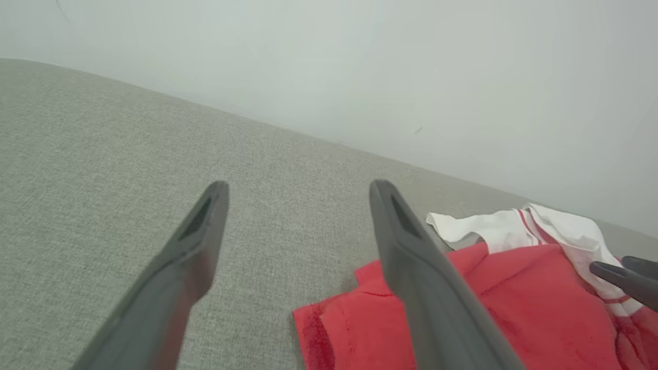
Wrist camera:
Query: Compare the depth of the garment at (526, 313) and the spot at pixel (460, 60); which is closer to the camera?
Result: garment at (526, 313)
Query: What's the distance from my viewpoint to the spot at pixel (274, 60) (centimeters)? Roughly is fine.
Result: 53
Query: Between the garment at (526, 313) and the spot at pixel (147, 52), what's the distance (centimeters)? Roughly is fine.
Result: 56
